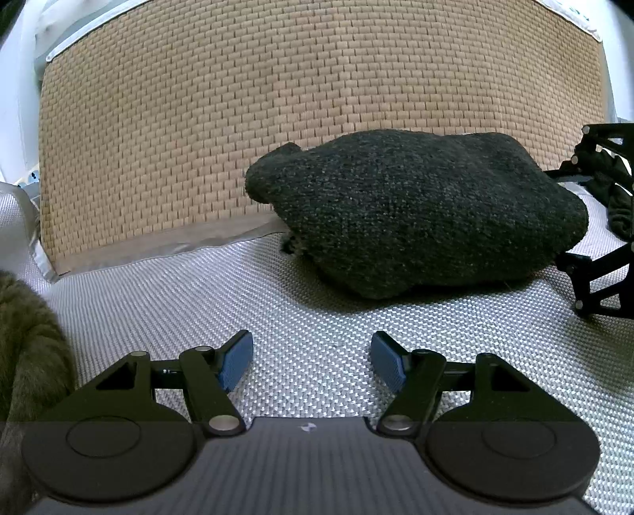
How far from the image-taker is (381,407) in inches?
4.52

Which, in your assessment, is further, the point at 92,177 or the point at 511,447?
the point at 92,177

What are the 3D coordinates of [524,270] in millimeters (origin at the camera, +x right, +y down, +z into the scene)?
(147, 9, 163)

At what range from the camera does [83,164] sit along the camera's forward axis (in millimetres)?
329

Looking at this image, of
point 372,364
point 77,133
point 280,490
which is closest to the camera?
point 280,490

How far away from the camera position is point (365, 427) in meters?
0.063

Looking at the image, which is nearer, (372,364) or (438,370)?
(438,370)

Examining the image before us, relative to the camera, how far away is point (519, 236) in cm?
15.2

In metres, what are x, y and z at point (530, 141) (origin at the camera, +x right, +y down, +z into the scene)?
(0.341, -0.182, 0.337)

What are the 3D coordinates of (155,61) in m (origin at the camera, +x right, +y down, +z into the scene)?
(-0.219, -0.274, 0.298)

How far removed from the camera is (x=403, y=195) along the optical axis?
162 millimetres

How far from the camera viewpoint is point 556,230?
0.146 meters

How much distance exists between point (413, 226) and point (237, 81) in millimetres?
308

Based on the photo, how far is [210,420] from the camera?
63mm

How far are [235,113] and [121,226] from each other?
23.2 cm

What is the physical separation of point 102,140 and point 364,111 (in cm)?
37.7

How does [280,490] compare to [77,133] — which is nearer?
[280,490]

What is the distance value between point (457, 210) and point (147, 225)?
0.379 meters

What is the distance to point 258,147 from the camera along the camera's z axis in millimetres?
348

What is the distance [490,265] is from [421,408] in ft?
0.436

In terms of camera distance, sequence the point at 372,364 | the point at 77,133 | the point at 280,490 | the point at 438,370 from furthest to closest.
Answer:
1. the point at 77,133
2. the point at 372,364
3. the point at 438,370
4. the point at 280,490

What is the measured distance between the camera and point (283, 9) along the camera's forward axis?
0.292 m

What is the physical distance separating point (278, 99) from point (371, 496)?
38.5 centimetres
